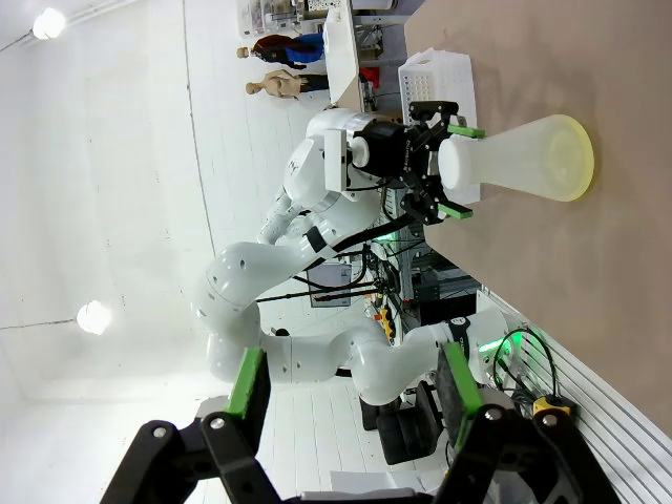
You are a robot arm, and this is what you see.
Camera-to-flask at (525, 159) range? Answer: approximately 0.35 m
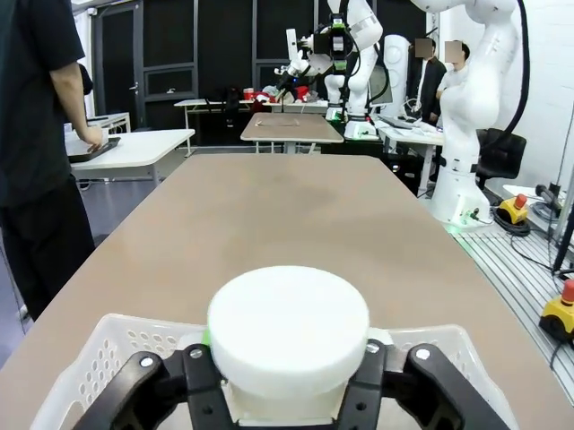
Camera-to-cap at (287, 325) range? Answer: approximately 0.09 m
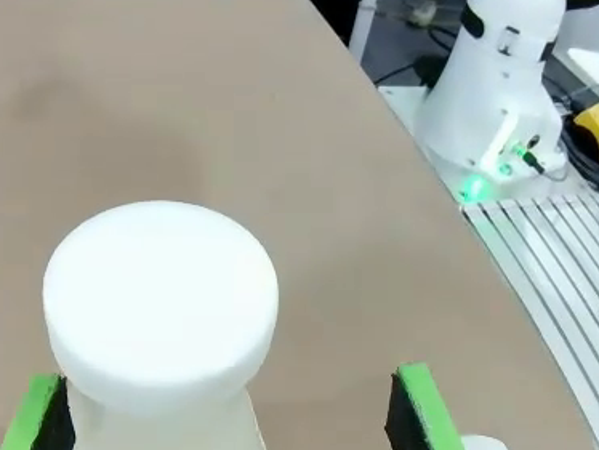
Camera-to-white cap at (162, 289) range? Answer: approximately 0.12 m
